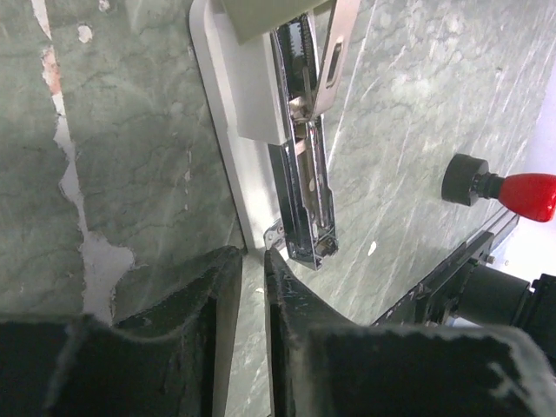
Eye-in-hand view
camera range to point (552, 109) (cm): 55.4
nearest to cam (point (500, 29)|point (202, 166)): point (202, 166)
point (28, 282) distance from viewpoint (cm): 9.6
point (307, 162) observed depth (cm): 12.3
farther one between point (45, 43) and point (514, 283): point (514, 283)
